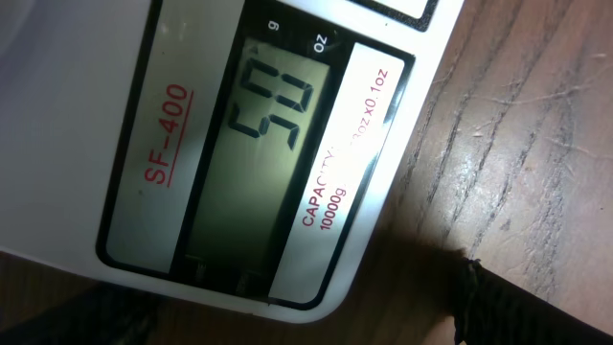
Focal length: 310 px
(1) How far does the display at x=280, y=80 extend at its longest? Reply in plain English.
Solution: About 5.3 centimetres, I think.
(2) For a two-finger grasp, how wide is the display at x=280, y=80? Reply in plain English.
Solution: roughly 1.9 centimetres
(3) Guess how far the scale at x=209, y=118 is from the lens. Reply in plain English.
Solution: 7.0 centimetres, roughly.
